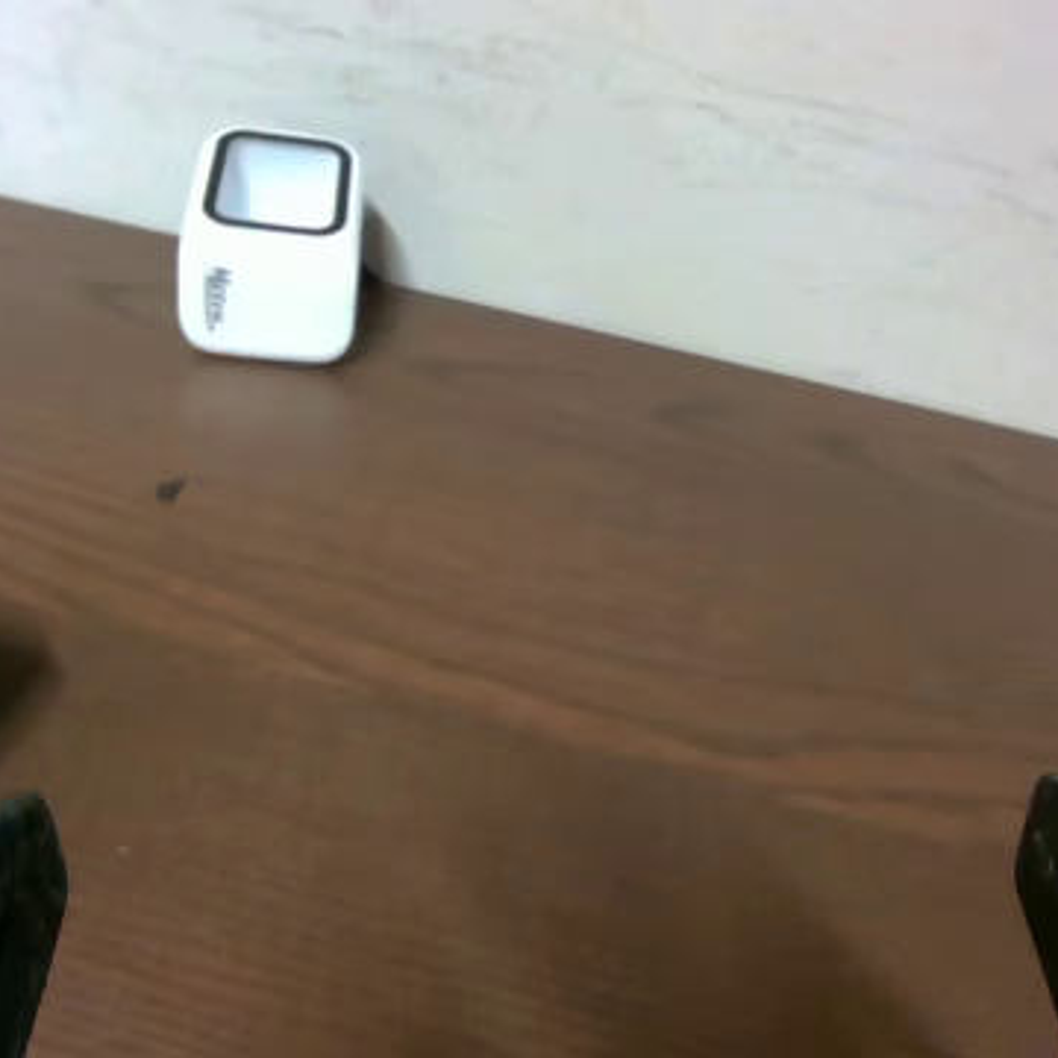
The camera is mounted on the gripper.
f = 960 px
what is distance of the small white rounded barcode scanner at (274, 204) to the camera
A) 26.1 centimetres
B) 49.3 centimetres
B)
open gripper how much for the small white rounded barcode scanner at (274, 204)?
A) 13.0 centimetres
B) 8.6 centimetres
B)
